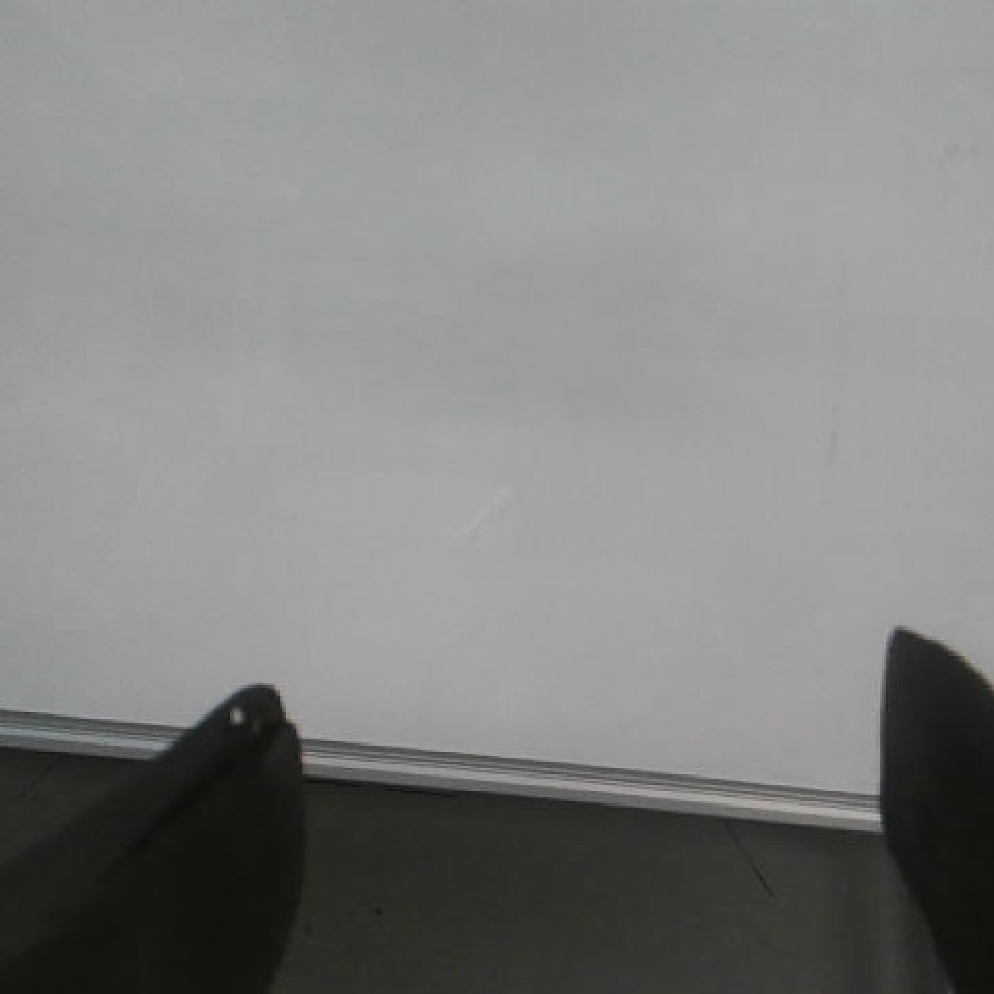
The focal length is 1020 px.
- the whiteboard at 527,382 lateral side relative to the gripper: Left
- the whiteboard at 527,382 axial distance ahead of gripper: 23cm
